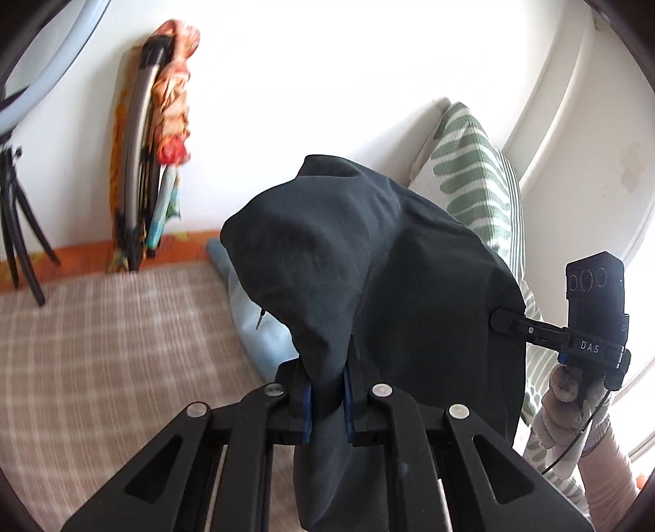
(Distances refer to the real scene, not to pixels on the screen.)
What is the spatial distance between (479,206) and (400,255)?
400mm

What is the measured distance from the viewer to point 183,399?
201 mm

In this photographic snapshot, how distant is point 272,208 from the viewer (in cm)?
11.4

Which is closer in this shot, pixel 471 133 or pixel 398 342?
pixel 398 342

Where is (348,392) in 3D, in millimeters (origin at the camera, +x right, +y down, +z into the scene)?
(8, 39, 79)

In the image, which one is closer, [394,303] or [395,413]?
[395,413]

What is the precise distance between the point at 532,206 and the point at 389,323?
1.229m

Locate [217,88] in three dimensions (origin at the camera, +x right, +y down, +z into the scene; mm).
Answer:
(-143, -249, 240)

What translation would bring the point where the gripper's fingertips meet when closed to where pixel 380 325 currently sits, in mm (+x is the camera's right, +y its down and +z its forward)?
(34, -4, 21)

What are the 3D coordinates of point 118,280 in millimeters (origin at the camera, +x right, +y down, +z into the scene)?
(-280, 5, 252)

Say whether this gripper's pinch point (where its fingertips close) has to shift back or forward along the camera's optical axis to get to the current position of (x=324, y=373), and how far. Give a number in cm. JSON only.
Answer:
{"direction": "back", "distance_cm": 4.4}

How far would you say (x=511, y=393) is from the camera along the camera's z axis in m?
0.145

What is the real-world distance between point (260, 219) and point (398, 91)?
1.494 feet

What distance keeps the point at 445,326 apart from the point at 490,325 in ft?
0.179

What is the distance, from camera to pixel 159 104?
17.2 centimetres

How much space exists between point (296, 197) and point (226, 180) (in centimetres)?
29.4

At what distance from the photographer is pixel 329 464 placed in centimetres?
9.7

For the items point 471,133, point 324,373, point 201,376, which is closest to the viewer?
point 324,373

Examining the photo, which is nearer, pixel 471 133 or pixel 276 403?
pixel 276 403

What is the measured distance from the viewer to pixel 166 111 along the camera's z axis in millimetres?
180

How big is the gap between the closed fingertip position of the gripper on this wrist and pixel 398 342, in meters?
0.050

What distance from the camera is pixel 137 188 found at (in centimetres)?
21.9

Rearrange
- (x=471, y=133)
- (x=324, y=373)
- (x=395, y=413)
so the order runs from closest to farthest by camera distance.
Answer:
(x=395, y=413) < (x=324, y=373) < (x=471, y=133)

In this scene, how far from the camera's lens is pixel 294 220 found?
0.362ft

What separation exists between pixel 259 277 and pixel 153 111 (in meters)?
0.251

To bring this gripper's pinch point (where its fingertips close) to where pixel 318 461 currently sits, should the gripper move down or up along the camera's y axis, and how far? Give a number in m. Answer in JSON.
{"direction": "down", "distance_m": 0.054}

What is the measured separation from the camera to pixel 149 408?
176 millimetres
